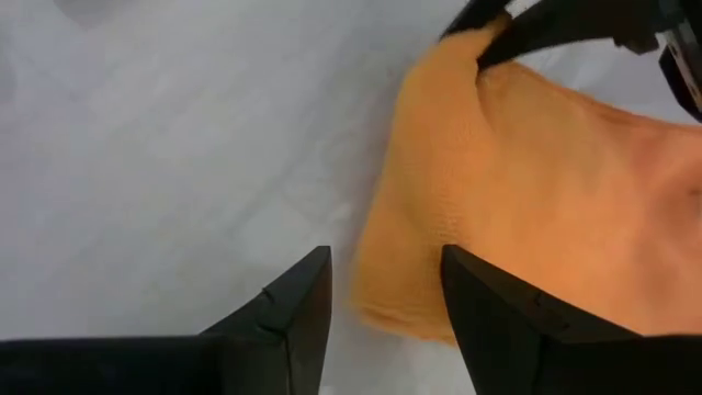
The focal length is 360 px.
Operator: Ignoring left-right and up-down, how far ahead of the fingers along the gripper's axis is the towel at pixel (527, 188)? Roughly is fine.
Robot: About 3 in
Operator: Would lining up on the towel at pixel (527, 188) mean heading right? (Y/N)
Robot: Y
